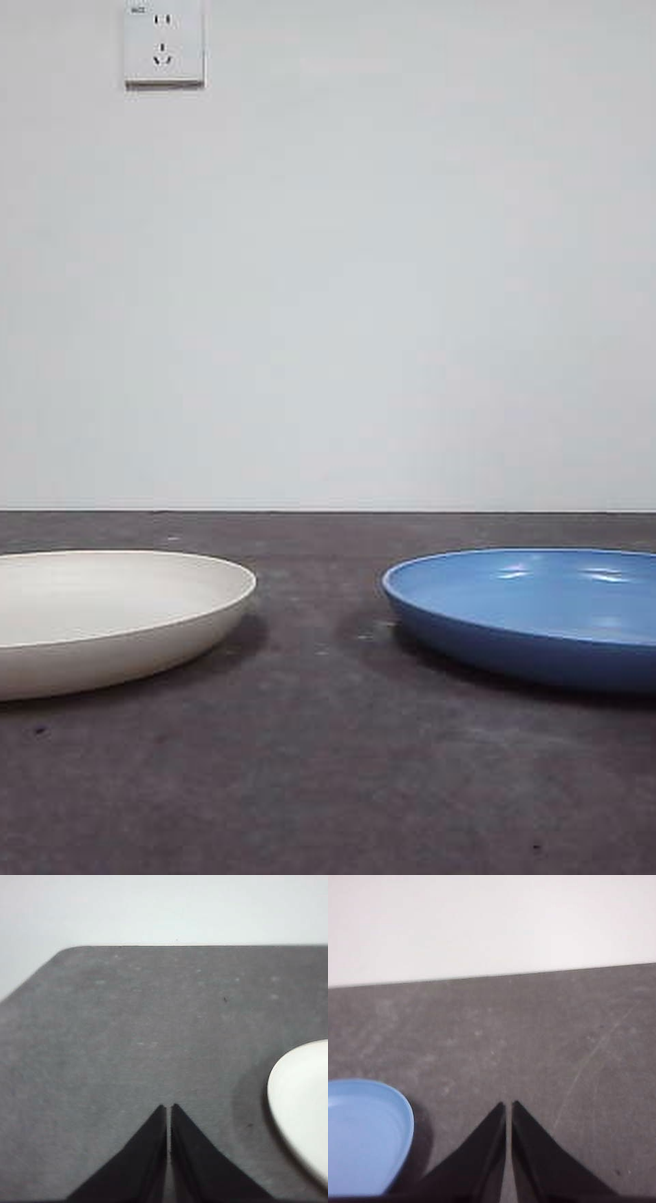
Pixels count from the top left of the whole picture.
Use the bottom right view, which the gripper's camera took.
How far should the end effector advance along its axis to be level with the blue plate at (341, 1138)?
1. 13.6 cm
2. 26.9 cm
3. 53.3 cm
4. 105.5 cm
1

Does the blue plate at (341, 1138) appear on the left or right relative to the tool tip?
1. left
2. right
1

